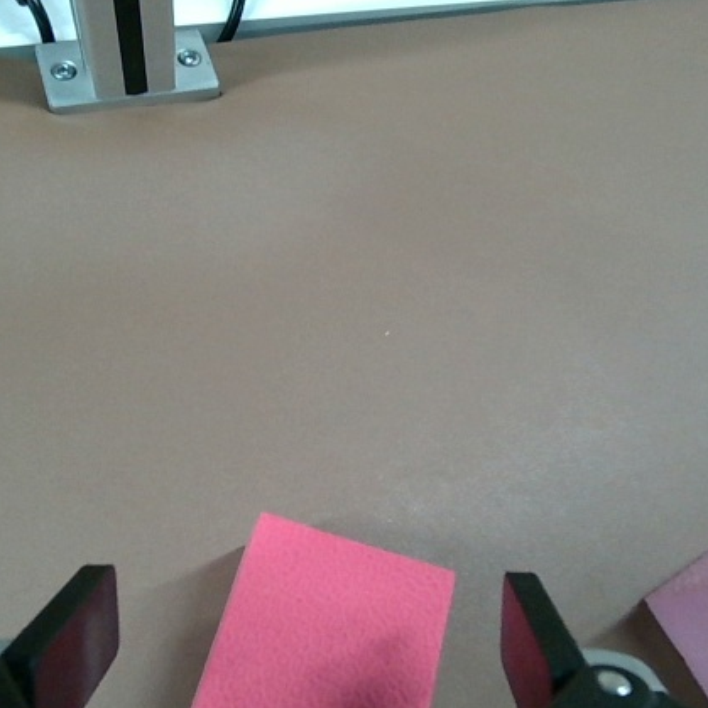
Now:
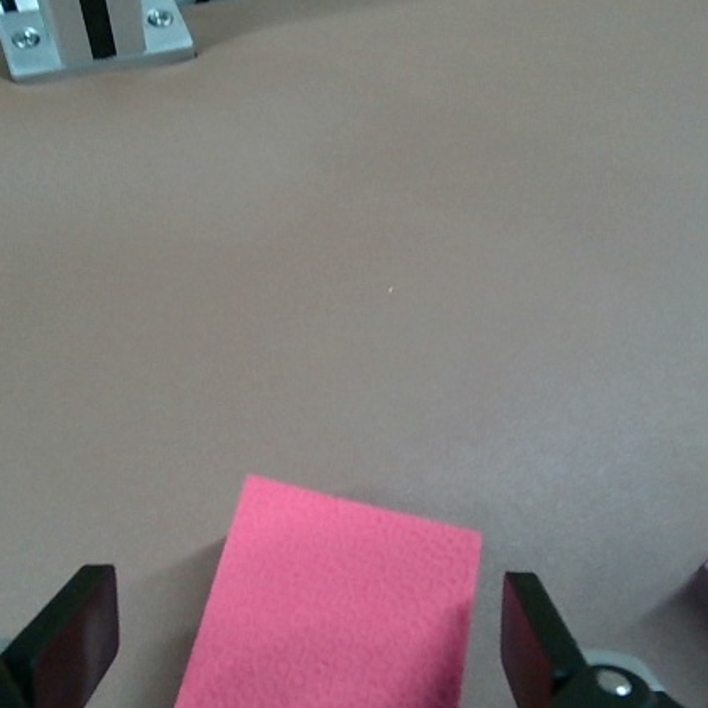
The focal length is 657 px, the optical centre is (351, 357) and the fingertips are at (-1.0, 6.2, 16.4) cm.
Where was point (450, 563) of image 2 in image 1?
[427, 596]
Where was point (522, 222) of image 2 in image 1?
[510, 275]
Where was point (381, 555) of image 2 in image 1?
[370, 587]
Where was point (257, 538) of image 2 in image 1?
[267, 568]
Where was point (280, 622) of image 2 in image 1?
[284, 641]
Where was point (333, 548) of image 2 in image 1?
[331, 579]
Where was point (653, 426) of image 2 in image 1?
[611, 472]
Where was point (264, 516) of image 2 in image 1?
[274, 549]
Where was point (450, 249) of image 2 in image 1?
[442, 297]
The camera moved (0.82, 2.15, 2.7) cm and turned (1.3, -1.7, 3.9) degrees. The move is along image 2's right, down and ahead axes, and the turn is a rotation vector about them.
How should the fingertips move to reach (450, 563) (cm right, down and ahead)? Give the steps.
Same point in image 1: (427, 596)
Lens distortion: small
Corrected for the turn = (427, 596) rotated by (-1.3, 1.7, -3.9) degrees = (464, 608)
Parallax in y = 608 - 563 = 45 px
Pixels from centre = 608 - 357 = 251 px
Depth = (focal length * move down - pixels from centre * move ahead) / parallax = (657 * 2.15 - 251 * 2.7) / 45 = (1412.55 - 677.7) / 45 = 734.85 / 45 = 16.3 cm
Right of the camera = (x - centre x) * depth / focal length = (450 - 351) * 16.3 / 657 = 2.5 cm
Down from the camera = (y - centre y) * depth / focal length = (563 - 357) * 16.3 / 657 = 5.1 cm
Offset = (right, down, depth) - fingertips = (2.5, 5.1, 16.3) - (-1.0, 6.2, 16.4) = (3.5, -1.1, -0.1) cm
Between the fingers? maybe
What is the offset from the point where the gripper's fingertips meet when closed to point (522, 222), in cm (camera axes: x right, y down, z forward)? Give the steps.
Same point in image 1: (510, 275)
Lens distortion: small
Corrected for the turn = (510, 275) rotated by (-1.3, 1.7, -3.9) degrees = (525, 278)
Parallax in y = 278 - 222 = 56 px
Pixels from centre = 278 - 357 = -79 px
Depth = (focal length * move down - pixels from centre * move ahead) / parallax = (657 * 2.15 - (-79) * 2.7) / 56 = (1412.55 - (-213.3)) / 56 = 1625.85 / 56 = 29.0 cm
Right of the camera = (x - centre x) * depth / focal length = (522 - 351) * 29.0 / 657 = 7.5 cm
Down from the camera = (y - centre y) * depth / focal length = (222 - 357) * 29.0 / 657 = -6.0 cm
Offset = (right, down, depth) - fingertips = (7.5, -6.0, 29.0) - (-1.0, 6.2, 16.4) = (8.5, -12.2, 12.6) cm
Between the fingers? no
